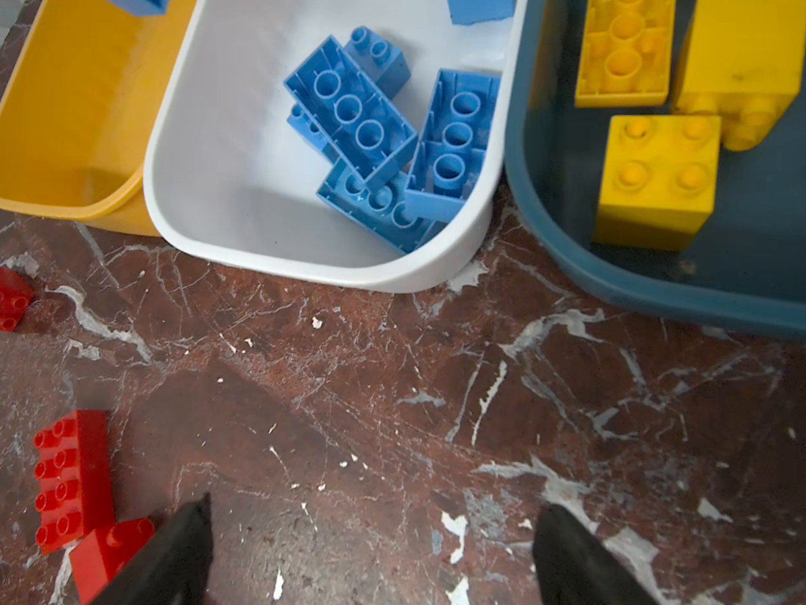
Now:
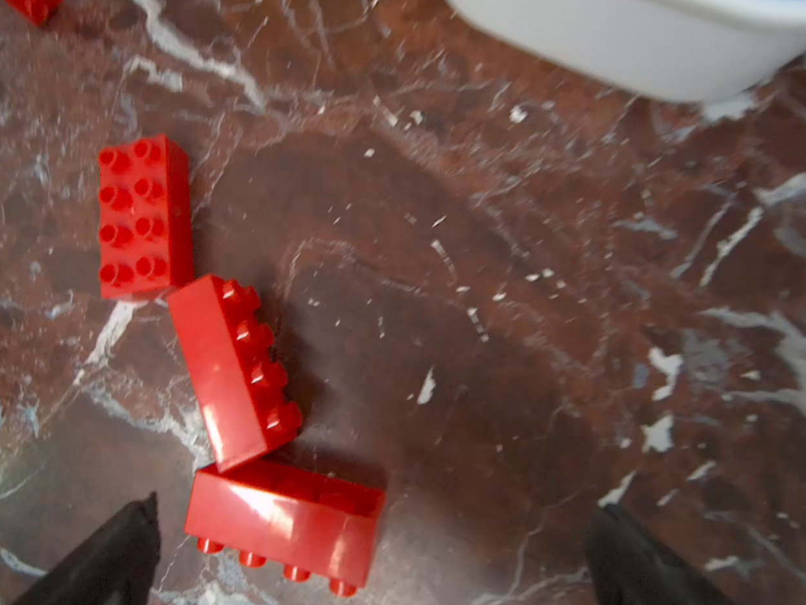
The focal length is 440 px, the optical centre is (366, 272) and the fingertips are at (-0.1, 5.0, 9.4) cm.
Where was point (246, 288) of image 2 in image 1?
[141, 522]
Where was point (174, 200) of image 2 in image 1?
[87, 458]
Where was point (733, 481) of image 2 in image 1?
out of view
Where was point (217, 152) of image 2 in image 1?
[123, 404]
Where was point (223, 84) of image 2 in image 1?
[124, 347]
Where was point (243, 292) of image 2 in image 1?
[132, 529]
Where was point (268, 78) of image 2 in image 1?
[151, 336]
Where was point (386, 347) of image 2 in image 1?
[246, 551]
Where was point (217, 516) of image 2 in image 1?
out of view
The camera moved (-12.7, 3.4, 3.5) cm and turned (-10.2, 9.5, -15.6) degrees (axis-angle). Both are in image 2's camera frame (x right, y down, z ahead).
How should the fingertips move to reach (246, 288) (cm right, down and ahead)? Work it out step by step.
Match in image 1: (141, 522)
Lens distortion: small
Without the rotation = (141, 522) rotated by (10.2, -9.5, 15.6) degrees = (8, 370)
Disparity in x = 8 - 246 = -238 px
Pixels from centre = 8 - 366 = -358 px
Depth = (focal length * move right - pixels from centre * move ahead) / disparity = (440 * (-12.7) - (-358) * 3.5) / (-238) = (-5588 - (-1253)) / (-238) = -4335 / (-238) = 18.2 cm
Right of the camera = (x - centre x) * depth / focal length = (246 - 366) * 18.2 / 440 = -5.0 cm
Down from the camera = (y - centre y) * depth / focal length = (288 - 272) * 18.2 / 440 = 0.7 cm
From the fingertips = (right, down, depth) - fingertips = (-5.0, 0.7, 18.2) - (-0.1, 5.0, 9.4) = (-4.9, -4.3, 8.8) cm
Between the fingers? no
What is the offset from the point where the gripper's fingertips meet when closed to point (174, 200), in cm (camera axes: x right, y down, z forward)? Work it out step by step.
Match in image 1: (87, 458)
Lens distortion: small
Without the rotation = (87, 458) rotated by (10.2, -9.5, 15.6) degrees = (-46, 293)
Disparity in x = -46 - 174 = -220 px
Pixels from centre = -46 - 366 = -412 px
Depth = (focal length * move right - pixels from centre * move ahead) / disparity = (440 * (-12.7) - (-412) * 3.5) / (-220) = (-5588 - (-1442)) / (-220) = -4146 / (-220) = 18.8 cm
Right of the camera: about -8.3 cm
Down from the camera: about -2.9 cm
From the fingertips = (right, down, depth) - fingertips = (-8.3, -2.9, 18.8) - (-0.1, 5.0, 9.4) = (-8.2, -7.9, 9.4) cm
Between the fingers? no
